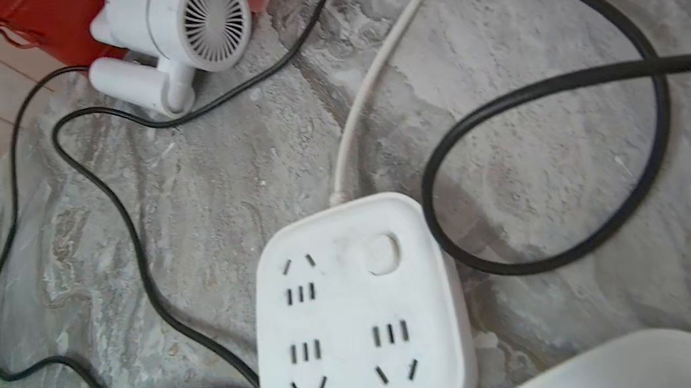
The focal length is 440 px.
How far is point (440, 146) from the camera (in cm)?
23.1
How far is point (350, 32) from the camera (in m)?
0.298
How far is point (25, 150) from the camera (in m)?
0.484
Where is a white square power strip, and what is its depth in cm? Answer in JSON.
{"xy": [361, 317], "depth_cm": 19.2}
